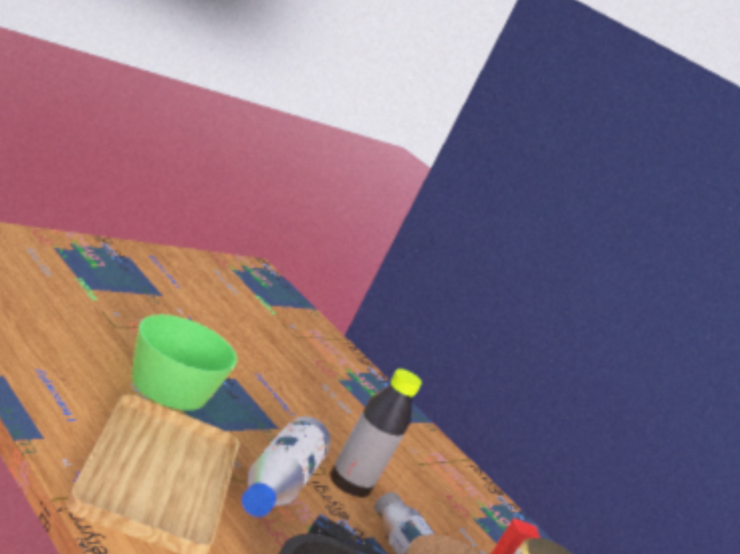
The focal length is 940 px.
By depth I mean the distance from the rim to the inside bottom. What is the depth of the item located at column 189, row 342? around 5.5cm
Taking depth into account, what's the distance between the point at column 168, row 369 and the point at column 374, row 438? around 22.8cm
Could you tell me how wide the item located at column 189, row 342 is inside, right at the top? around 10.5cm
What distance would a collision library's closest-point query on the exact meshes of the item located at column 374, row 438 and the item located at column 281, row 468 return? around 1.4cm
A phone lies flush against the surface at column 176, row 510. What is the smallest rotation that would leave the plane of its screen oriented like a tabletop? around 0 degrees
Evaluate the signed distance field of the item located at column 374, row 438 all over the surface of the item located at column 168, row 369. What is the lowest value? around 14.7cm
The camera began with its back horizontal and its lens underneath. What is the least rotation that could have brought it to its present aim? around 72 degrees
